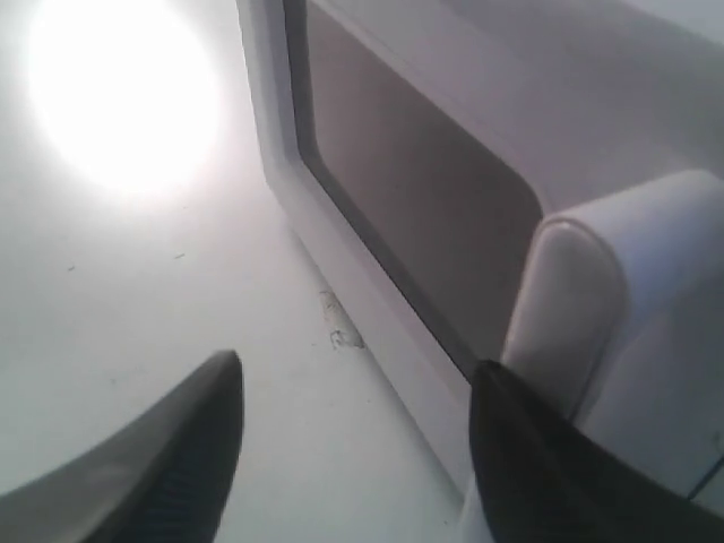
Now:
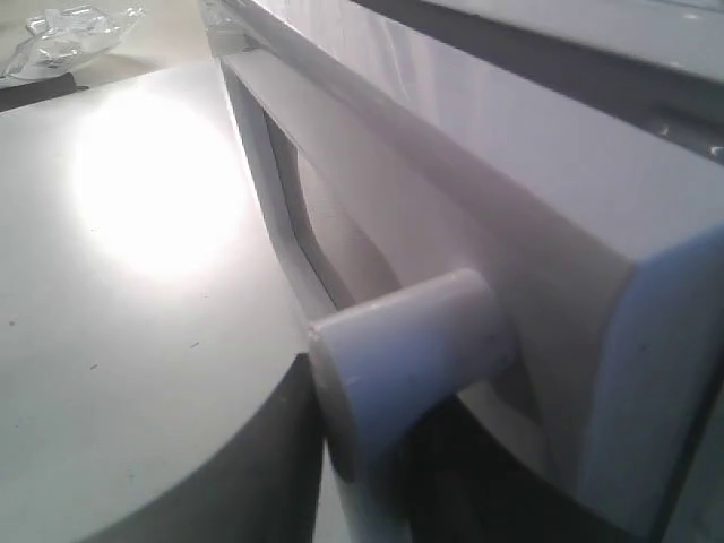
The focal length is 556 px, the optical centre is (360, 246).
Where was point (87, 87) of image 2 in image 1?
out of view
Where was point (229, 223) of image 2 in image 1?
[182, 137]
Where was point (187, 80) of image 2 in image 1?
out of view
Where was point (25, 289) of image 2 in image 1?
out of view
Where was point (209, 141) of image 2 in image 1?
[160, 47]
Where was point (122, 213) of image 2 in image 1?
[64, 115]
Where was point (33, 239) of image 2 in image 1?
out of view
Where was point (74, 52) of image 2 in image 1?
out of view
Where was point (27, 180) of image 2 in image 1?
out of view
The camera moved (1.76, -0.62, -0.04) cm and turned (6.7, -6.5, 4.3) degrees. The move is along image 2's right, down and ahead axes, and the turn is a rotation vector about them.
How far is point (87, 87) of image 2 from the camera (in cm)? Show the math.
In image 1: out of view, so can't triangulate
Estimated depth ≈ 88.8 cm
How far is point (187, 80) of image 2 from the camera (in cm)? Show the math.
In image 1: out of view, so can't triangulate
Estimated depth ≈ 85.1 cm
